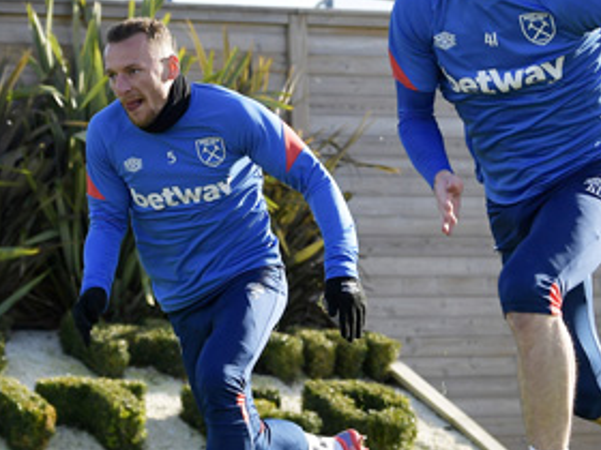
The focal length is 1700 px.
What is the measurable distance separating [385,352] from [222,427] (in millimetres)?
5720

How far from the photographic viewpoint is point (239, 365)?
6.19 m

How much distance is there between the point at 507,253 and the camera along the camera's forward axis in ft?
18.9

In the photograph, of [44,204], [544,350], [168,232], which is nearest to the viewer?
[544,350]

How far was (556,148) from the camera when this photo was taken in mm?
5363

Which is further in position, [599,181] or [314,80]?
[314,80]

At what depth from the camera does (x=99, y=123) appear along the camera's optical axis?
6696 millimetres

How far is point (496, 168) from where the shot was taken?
546 centimetres

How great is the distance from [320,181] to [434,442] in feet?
15.8

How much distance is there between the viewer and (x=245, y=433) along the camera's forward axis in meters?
6.14

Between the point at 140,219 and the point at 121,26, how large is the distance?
78 cm

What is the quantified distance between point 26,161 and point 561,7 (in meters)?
7.06

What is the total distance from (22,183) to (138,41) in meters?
5.47

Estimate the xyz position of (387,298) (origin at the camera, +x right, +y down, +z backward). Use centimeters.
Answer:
(69, 59, -1343)

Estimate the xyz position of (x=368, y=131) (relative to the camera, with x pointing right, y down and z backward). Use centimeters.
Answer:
(54, -74, -1350)

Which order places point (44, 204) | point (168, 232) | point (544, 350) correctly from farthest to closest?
point (44, 204) → point (168, 232) → point (544, 350)

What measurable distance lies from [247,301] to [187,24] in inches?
253

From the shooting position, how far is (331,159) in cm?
1232

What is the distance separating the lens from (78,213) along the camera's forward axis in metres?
11.6

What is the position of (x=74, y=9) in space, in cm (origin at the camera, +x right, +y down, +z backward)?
(-169, -162, -1278)

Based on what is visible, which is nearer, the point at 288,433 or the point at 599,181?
the point at 599,181

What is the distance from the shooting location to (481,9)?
5.33 metres

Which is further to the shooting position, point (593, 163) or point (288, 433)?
point (288, 433)
